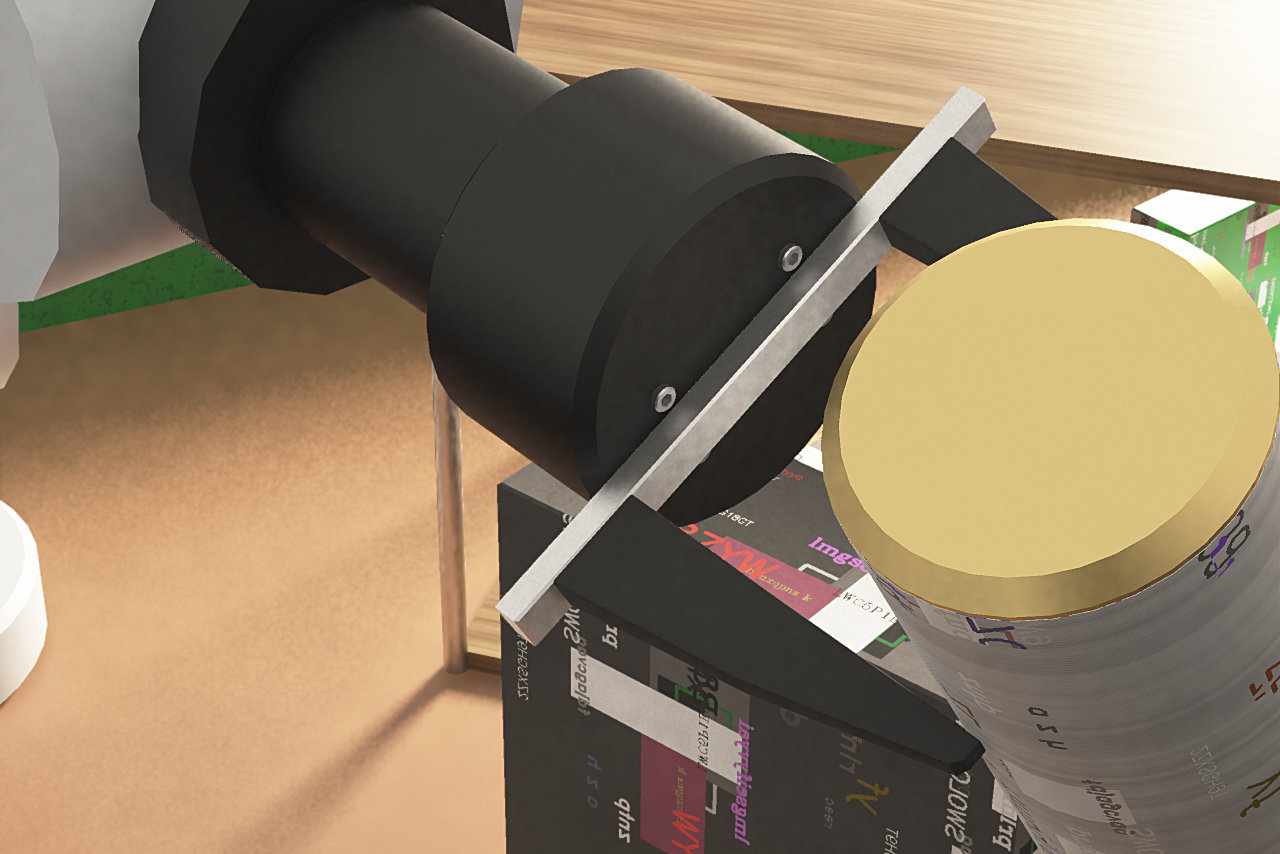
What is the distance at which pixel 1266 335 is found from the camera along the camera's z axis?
376 mm

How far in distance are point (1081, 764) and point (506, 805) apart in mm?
388

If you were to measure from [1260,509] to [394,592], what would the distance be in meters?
0.657

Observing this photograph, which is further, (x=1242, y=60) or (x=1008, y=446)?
(x=1242, y=60)

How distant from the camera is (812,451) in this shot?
3.275 feet

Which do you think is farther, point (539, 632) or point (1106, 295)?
point (539, 632)

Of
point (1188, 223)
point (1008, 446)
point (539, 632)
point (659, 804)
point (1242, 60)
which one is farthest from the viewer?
point (1188, 223)

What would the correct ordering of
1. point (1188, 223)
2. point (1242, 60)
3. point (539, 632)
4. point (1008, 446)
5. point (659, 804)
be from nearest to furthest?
point (1008, 446), point (539, 632), point (659, 804), point (1242, 60), point (1188, 223)

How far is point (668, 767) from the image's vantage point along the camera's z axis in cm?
71.9

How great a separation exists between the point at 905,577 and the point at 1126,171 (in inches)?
16.92

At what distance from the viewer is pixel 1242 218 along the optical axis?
1.064 m

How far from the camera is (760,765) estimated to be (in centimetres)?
69.4

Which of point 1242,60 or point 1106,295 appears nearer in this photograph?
point 1106,295

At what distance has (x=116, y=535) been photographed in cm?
102.9

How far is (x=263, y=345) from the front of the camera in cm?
114.5

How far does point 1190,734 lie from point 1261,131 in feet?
1.412

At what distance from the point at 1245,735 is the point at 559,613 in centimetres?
12.4

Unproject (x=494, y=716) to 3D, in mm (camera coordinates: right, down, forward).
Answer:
(-51, 101, 942)

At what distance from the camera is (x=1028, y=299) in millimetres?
389

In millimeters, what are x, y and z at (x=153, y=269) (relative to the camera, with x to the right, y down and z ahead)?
(-209, -68, 1163)

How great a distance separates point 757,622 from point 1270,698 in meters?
0.088

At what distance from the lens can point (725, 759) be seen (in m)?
0.702

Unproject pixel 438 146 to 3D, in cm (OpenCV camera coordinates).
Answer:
(-3.7, -5.2, 50.0)
